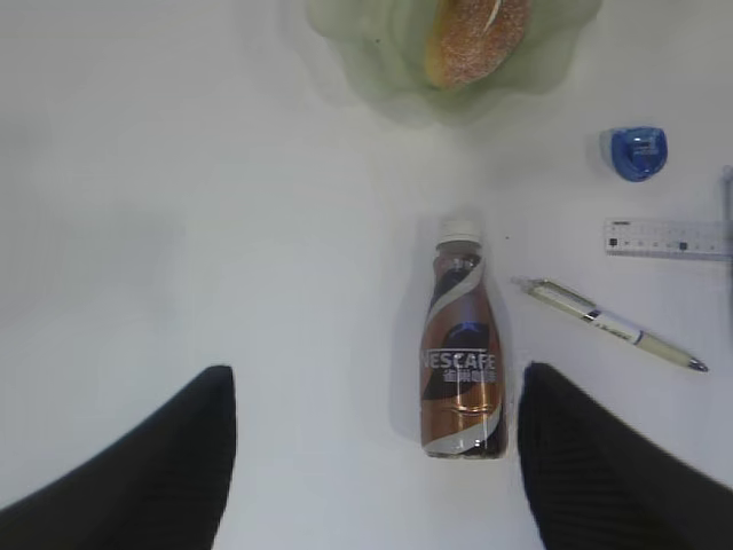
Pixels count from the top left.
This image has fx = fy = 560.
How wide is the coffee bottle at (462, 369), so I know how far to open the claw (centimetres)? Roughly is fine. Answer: 5 centimetres, roughly.
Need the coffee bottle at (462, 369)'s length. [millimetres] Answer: It comes to about 162 millimetres.
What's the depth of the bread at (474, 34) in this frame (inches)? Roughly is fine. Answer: Close to 16 inches.
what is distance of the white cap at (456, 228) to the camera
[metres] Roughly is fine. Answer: It's 0.41 metres away.
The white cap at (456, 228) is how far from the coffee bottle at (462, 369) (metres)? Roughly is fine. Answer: 0.10 metres
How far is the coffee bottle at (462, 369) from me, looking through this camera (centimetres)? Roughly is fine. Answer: About 37 centimetres from the camera.
